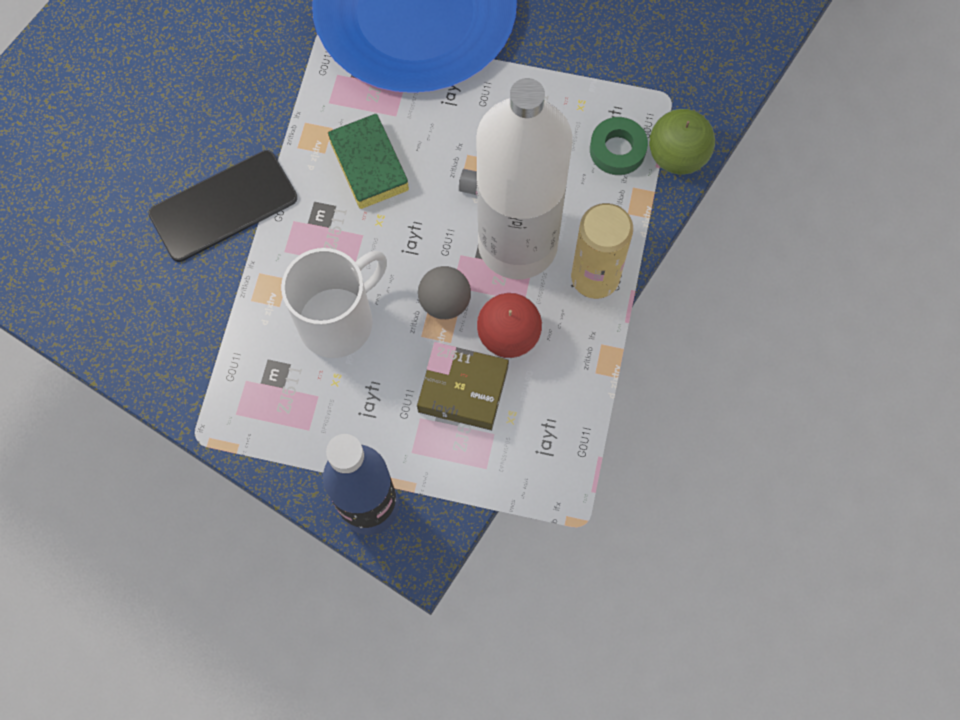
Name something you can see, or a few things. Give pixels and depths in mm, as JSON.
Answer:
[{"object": "mug", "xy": [328, 296], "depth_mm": 1291}, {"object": "phone", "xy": [222, 205], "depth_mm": 1322}]

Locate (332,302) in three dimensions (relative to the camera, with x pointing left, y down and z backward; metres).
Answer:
(0.159, -0.062, -1.289)

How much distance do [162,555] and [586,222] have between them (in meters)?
1.096

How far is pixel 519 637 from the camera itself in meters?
1.910

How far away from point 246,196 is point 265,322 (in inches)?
5.84

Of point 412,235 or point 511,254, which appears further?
point 412,235

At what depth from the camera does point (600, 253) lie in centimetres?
117.4

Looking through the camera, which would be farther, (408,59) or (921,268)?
(921,268)

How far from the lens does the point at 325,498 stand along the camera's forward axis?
1226mm

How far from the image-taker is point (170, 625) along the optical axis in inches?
75.54

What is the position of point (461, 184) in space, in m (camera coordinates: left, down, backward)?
(0.020, -0.193, -1.313)

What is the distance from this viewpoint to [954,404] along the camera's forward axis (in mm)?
2028

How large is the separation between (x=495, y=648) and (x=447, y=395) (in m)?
0.798

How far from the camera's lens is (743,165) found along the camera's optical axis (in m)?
2.172

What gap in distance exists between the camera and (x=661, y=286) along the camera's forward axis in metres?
2.099

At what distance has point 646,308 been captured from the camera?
208.6 cm

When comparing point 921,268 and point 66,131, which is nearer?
point 66,131

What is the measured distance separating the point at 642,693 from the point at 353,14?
44.15 inches
